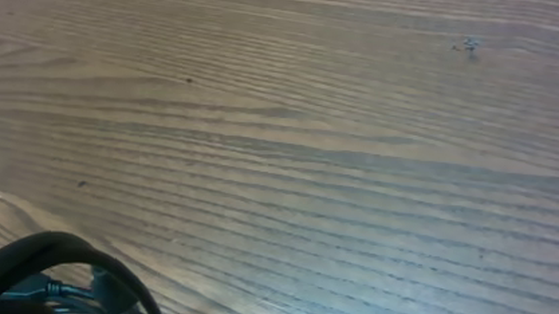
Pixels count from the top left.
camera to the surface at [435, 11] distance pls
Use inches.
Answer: 12.4
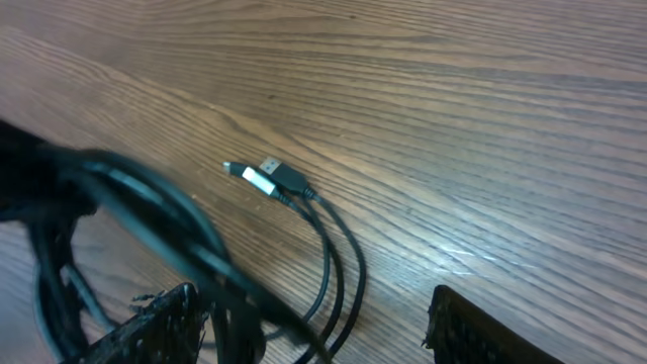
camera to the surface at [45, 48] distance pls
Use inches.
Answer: 17.4
